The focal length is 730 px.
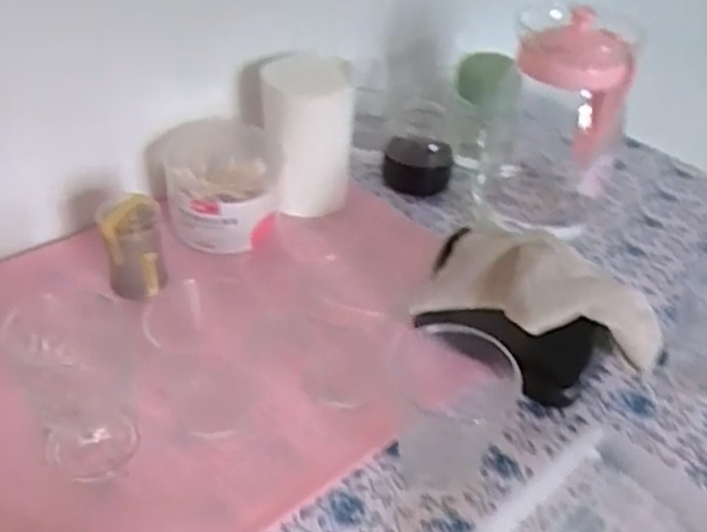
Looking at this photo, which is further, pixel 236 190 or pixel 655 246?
pixel 655 246

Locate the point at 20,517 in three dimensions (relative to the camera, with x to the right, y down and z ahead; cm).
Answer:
(-19.4, 14.6, 43.1)

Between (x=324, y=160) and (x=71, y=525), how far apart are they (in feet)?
1.29

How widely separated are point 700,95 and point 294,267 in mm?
1333

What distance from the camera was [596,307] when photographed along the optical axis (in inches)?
19.52

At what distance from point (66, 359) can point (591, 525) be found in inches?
13.42

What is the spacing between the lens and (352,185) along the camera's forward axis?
29.18 inches

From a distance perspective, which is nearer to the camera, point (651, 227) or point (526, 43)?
point (526, 43)

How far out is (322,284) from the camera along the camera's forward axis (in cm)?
57.9

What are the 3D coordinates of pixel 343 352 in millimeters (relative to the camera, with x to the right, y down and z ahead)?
(-7, 64, 537)

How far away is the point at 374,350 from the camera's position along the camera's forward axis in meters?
0.54

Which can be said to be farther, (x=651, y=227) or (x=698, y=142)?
(x=698, y=142)

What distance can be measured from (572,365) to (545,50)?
264mm

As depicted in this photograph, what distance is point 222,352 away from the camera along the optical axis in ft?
1.72

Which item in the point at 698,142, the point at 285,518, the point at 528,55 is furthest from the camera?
the point at 698,142

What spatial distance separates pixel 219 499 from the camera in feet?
1.47

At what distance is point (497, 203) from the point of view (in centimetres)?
73.6

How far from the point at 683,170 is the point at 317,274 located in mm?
509

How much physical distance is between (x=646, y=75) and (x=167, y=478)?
1351 millimetres

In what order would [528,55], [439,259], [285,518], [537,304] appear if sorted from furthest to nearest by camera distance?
[528,55]
[439,259]
[537,304]
[285,518]

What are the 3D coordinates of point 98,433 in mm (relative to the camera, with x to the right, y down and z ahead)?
(-161, 106, 466)

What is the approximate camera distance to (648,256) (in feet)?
2.29

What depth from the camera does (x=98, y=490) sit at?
1.475 feet
